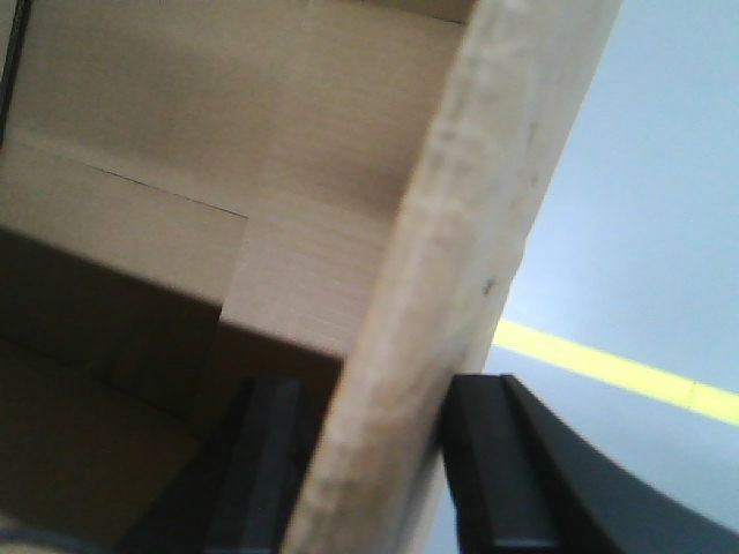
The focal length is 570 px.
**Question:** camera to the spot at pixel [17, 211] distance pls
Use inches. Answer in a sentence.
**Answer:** Relative to the camera, the spot at pixel [17, 211] sits at a depth of 14.0 in.

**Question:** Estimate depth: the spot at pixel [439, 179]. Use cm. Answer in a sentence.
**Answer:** The spot at pixel [439, 179] sits 7.3 cm from the camera.

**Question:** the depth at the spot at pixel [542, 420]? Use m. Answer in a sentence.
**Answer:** From the lens, the spot at pixel [542, 420] is about 0.089 m away.

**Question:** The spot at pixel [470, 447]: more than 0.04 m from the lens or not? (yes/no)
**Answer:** yes

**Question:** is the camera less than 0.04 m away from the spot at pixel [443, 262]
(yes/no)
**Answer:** no

